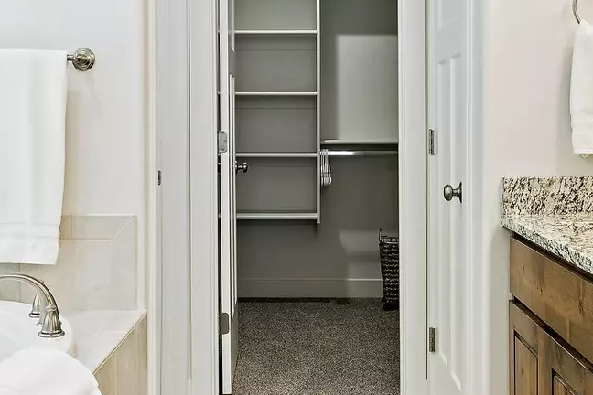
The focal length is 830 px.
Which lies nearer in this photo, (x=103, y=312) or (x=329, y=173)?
(x=103, y=312)

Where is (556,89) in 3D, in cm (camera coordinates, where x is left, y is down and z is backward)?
(-71, -30, -225)

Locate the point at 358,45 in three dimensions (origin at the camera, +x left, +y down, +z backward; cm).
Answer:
(-39, -96, -517)

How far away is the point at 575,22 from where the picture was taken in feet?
7.33

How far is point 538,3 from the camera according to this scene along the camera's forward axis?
7.30 feet

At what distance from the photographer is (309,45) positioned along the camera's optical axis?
5.14 meters

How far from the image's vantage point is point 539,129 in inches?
89.2

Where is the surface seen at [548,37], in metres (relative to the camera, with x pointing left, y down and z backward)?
(-0.68, -0.44, -2.24)

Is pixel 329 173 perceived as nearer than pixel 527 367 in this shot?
No

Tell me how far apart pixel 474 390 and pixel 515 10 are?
1069mm

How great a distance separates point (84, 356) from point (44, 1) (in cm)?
107

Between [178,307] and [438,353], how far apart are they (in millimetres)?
997

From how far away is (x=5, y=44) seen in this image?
2.47m

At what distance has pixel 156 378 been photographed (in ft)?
8.95

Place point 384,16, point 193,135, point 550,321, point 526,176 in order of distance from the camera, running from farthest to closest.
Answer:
point 384,16 > point 193,135 > point 526,176 > point 550,321

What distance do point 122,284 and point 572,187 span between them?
1.31 metres

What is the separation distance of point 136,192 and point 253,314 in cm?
262

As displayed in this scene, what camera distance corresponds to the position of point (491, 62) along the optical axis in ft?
7.34

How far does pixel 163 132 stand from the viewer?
3177 mm

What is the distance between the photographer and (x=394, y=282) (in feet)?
16.2

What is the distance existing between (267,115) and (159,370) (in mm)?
2454

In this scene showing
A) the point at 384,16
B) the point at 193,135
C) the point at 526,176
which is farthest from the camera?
the point at 384,16

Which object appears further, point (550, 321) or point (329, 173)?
point (329, 173)
